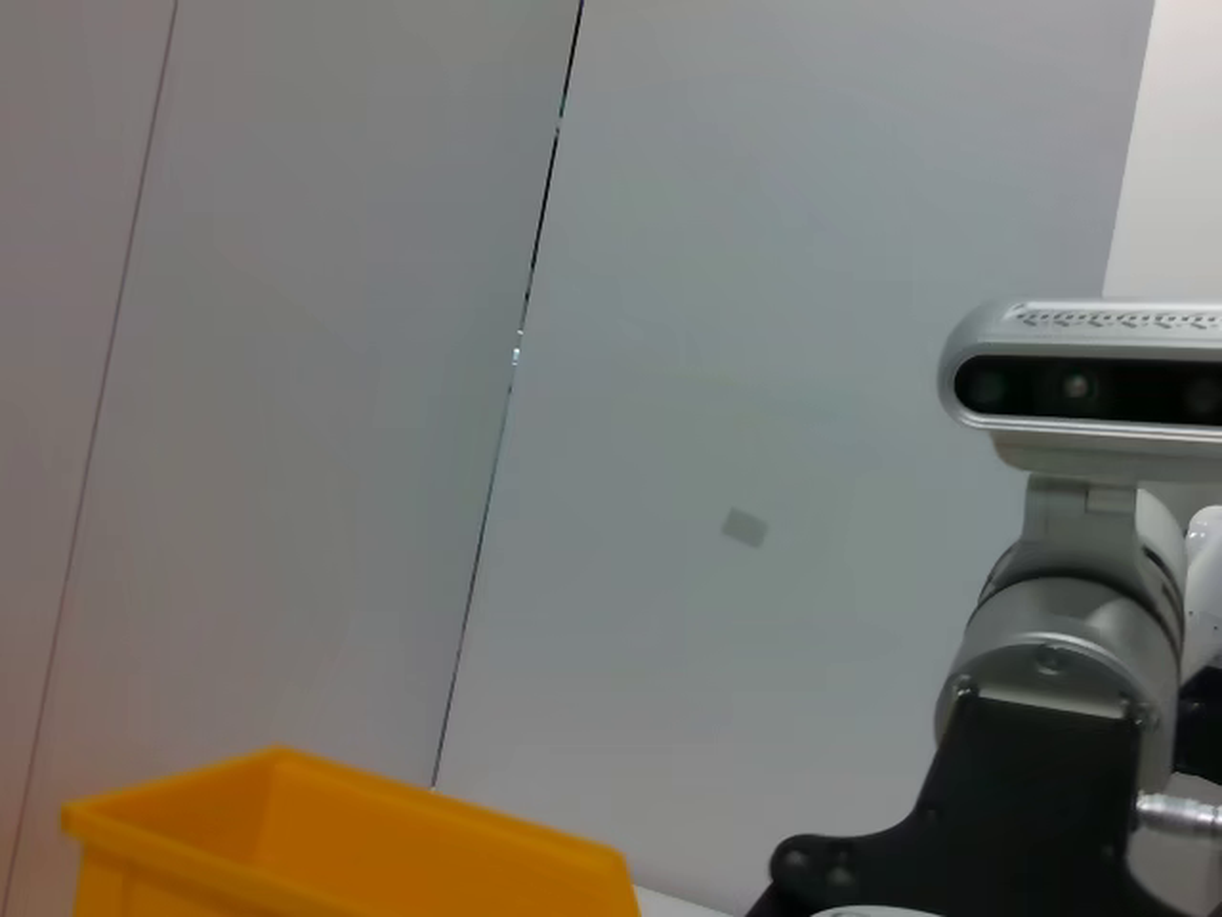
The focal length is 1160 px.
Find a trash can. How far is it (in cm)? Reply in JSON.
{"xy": [346, 841], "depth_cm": 54.4}
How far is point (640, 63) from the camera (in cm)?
85.2
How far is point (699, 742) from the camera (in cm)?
82.6
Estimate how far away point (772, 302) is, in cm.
82.3
